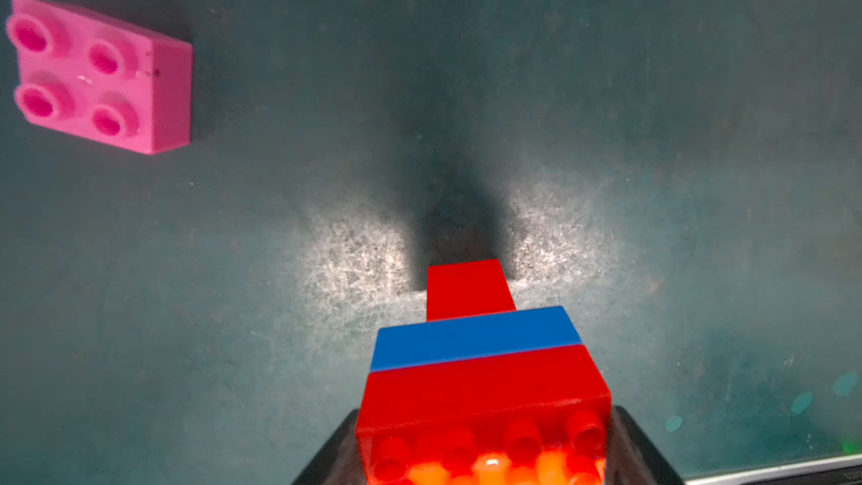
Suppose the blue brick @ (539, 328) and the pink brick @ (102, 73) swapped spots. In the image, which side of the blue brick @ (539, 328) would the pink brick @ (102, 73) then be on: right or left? right
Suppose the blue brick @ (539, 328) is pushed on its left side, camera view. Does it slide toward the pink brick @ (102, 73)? no
